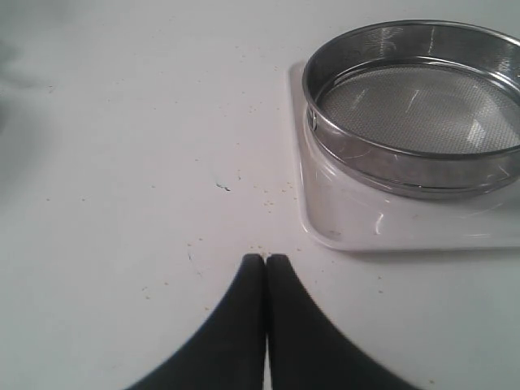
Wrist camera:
> From the camera's view, is it false that the sieve is to the right of the gripper?
[A] no [B] yes
A
> To get the sieve out of the picture by the longest sideways route, do I slide it left or right?
[A] left [B] right
A
